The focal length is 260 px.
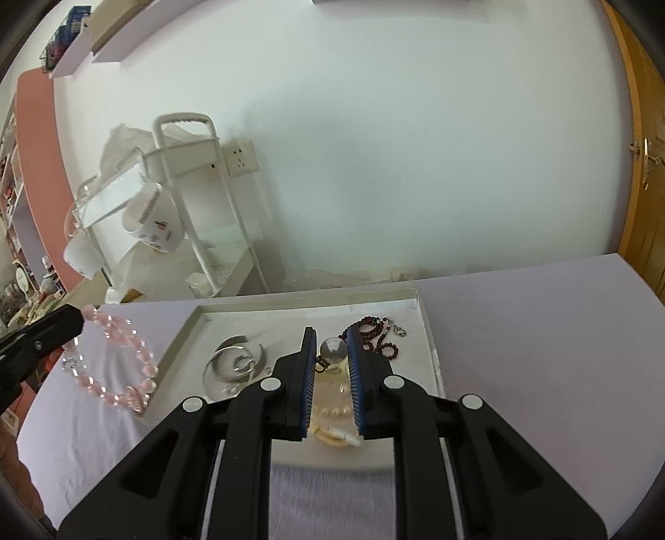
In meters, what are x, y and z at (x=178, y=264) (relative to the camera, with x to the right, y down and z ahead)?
(-0.402, -0.014, 0.587)

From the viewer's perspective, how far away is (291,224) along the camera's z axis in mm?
691

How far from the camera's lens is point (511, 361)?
7.50 inches

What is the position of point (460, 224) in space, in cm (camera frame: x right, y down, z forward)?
(34.8, -12.2, 62.5)

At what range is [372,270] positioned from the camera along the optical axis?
0.737 meters

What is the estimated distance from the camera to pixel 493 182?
21.44 inches

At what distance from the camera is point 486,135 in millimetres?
484

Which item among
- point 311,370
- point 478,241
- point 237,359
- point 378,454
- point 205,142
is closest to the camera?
point 311,370

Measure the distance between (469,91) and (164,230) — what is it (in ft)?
2.334

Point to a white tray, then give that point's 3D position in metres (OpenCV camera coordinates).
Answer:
(424, 328), at (0.095, 0.060, 0.245)

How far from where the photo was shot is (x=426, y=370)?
0.676 feet

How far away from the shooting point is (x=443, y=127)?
1.635 ft

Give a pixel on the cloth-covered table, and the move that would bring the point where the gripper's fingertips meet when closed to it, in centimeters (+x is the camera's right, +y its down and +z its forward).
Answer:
(540, 353), offset (21.0, 4.8, 5.4)

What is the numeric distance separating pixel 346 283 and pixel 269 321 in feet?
1.537

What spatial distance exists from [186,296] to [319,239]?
0.387m

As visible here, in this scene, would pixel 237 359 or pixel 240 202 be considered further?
pixel 240 202

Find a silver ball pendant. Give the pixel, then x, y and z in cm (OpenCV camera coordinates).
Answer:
(333, 351), at (0.1, 4.0, 12.0)

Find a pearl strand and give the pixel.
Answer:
(333,409)

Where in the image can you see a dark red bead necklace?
[380,335]

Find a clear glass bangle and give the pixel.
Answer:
(233, 366)

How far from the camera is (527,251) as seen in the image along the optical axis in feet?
2.062

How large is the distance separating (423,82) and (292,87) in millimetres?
306

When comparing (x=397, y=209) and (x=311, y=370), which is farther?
(x=397, y=209)
